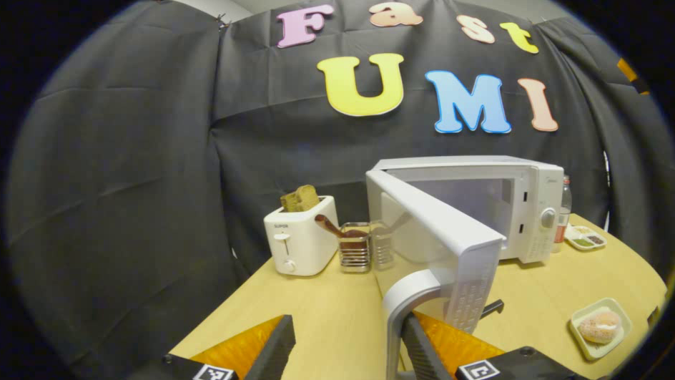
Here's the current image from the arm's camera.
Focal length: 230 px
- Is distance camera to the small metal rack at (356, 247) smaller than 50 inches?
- yes
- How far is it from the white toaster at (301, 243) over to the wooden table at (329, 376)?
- 13.3 inches
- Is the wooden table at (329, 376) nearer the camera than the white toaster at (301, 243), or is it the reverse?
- the wooden table
